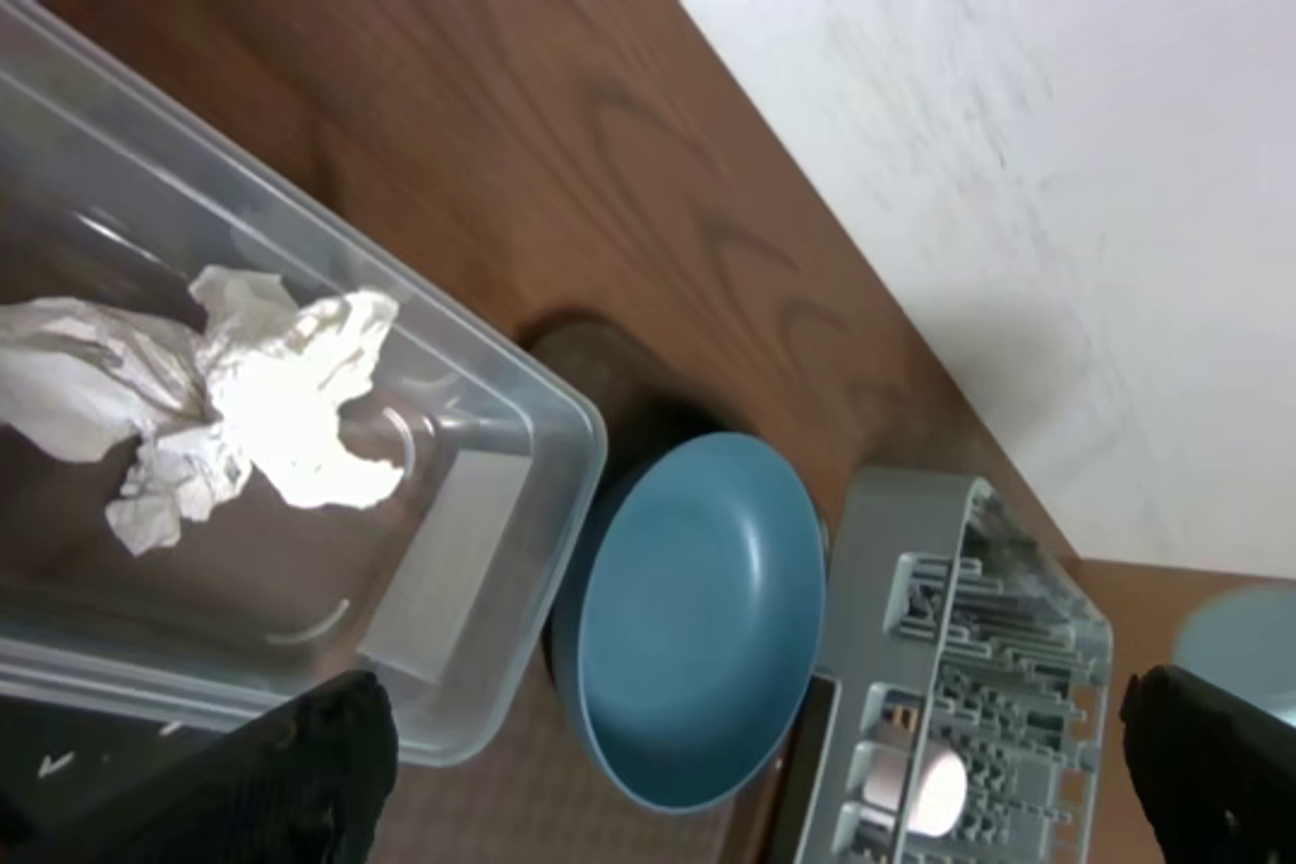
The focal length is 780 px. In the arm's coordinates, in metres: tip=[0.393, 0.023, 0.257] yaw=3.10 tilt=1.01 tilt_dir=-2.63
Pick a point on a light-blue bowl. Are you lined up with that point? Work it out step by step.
Light-blue bowl: at (687, 620)
Going straight down, the gripper lands at: (103, 531)
Error right in the picture ≈ 0.281 m
Error up in the picture ≈ -0.077 m
Picture right, in the arm's axes = (cos(yaw), sin(yaw)) = (cos(3.10), sin(3.10)) = (-0.999, 0.042)
Picture up, in the arm's axes = (-sin(yaw), cos(yaw)) = (-0.042, -0.999)
Move = error right · picture right + error up · picture up = 0.281 · (-0.999, 0.042) + (-0.077) · (-0.042, -0.999) = (-0.277, 0.089) m
New position = tip + move = (0.393, 0.023) + (-0.277, 0.089) = (0.116, 0.112) m
Length of the move = √((-0.277)² + 0.089²) = 0.291 m
Lined up (within 0.02 m)? 0.291 ≥ 0.02, so no
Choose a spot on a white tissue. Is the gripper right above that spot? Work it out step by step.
White tissue: at (102, 373)
Going straight down, the gripper lands at: (103, 531)
Error right in the picture ≈ -0.010 m
Error up in the picture ≈ 0.050 m
Picture right, in the arm's axes = (cos(yaw), sin(yaw)) = (cos(3.10), sin(3.10)) = (-0.999, 0.042)
Picture up, in the arm's axes = (-sin(yaw), cos(yaw)) = (-0.042, -0.999)
Move = error right · picture right + error up · picture up = -0.010 · (-0.999, 0.042) + 0.050 · (-0.042, -0.999) = (0.008, -0.050) m
New position = tip + move = (0.393, 0.023) + (0.008, -0.050) = (0.401, -0.027) m
Length of the move = √(0.008² + (-0.050)²) = 0.051 m
Lined up (within 0.02 m)? 0.051 ≥ 0.02, so no
